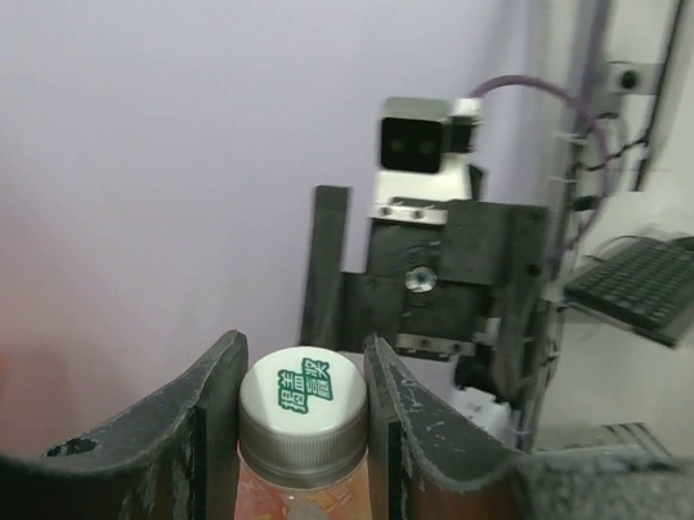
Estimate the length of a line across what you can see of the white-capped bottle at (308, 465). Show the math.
True span ≈ 2.7 cm
Edge pixels: (242, 465), (362, 465)
Span in pixels = 362 − 242 = 120 px
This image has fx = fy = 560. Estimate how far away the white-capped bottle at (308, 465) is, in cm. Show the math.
Depth = focal length × true span / span in pixels = 560 × 2.7 / 120 = 12.6 cm
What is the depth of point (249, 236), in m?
0.745
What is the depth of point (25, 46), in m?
0.623
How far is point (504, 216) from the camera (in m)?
0.333
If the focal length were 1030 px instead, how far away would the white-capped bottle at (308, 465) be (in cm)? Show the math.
Depth = focal length × true span / span in pixels = 1030 × 2.7 / 120 = 23.2 cm
